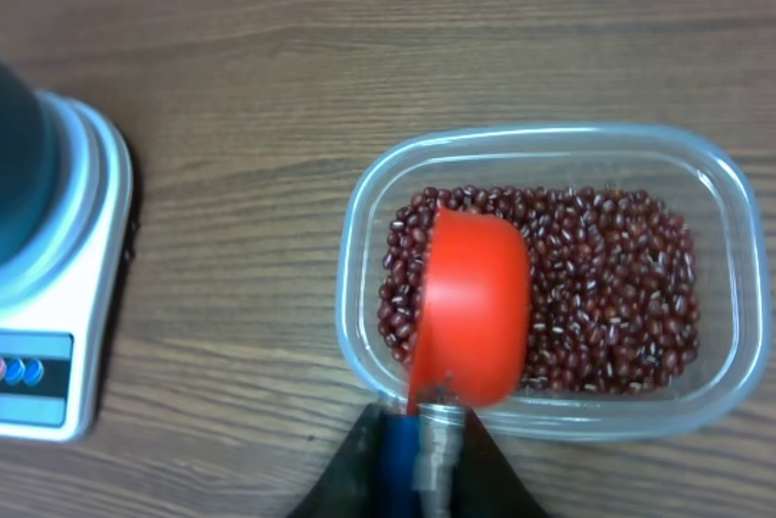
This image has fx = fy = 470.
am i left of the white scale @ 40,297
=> No
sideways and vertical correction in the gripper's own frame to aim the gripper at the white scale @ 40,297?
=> In the end effector's frame, pointing the fingers straight at the white scale @ 40,297 calls for a shift of 24.1 cm left and 7.0 cm down.
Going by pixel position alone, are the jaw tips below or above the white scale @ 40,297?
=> In the camera image, the jaw tips are below the white scale @ 40,297.
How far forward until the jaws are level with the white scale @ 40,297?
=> Only counting the approach direction, the white scale @ 40,297 is forward of the fingertip plane by 17.6 cm.
